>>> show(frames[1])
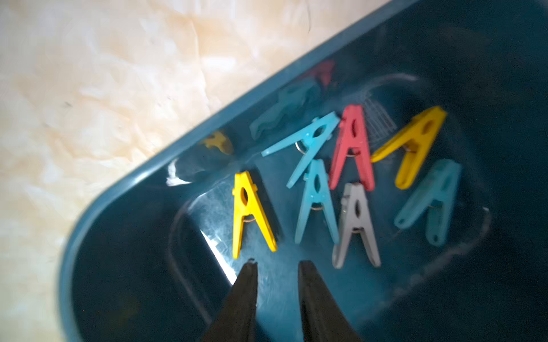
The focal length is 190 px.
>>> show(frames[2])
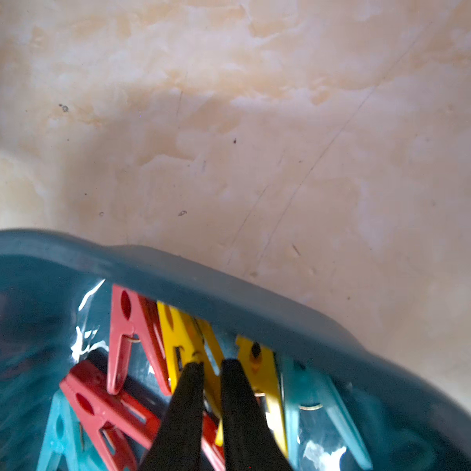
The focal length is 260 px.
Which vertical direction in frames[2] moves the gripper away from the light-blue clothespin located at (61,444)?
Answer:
up
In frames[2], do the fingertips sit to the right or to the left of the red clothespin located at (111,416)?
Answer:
right
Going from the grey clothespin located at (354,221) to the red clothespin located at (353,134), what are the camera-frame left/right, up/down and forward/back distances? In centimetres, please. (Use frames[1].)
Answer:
left 0.2, up 5.8, back 0.0
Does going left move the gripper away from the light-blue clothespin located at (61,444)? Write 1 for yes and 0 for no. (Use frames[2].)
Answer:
0
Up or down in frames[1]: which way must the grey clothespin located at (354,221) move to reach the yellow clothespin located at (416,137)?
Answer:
up
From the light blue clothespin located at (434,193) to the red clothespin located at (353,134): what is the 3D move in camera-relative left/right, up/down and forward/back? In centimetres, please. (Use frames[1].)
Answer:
left 5.9, up 4.0, back 0.1
